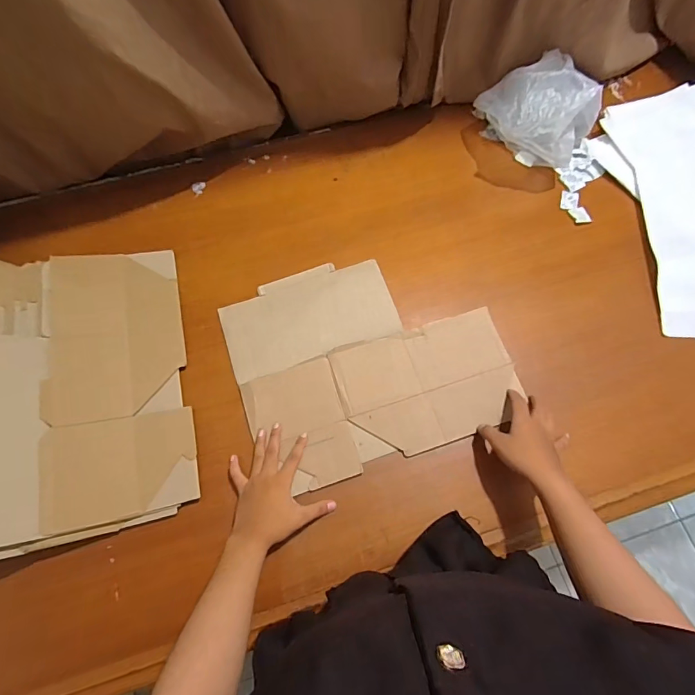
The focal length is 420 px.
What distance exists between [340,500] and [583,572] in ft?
0.94

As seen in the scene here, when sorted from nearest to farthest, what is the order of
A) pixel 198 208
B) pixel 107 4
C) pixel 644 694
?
1. pixel 644 694
2. pixel 107 4
3. pixel 198 208

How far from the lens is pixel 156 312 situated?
64.8 centimetres

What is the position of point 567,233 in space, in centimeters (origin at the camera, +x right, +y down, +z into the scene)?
(36.9, -19.0, 70.3)

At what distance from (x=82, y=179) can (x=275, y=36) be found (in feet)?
1.37

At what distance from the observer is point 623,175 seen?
73.3 cm

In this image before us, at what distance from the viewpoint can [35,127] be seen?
0.61m

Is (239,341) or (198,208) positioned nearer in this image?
(239,341)

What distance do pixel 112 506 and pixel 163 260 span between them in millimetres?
367

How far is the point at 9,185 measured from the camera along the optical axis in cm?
70.5

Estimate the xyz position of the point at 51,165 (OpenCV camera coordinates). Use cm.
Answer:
(-48.6, -29.8, 69.0)

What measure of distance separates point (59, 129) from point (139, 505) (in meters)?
0.56

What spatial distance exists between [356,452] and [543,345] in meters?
0.34

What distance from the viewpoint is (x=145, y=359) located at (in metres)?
0.62

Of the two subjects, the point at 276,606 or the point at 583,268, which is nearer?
the point at 276,606

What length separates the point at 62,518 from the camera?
524 mm

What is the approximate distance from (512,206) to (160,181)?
637 mm

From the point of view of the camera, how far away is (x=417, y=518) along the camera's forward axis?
21.88 inches

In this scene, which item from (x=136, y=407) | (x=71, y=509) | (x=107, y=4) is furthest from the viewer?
(x=136, y=407)

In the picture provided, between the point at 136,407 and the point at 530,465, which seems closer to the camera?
the point at 530,465

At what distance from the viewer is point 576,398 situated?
626mm

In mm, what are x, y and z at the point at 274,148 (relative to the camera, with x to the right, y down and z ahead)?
(-135, -369, 779)

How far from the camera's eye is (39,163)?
67.9 cm
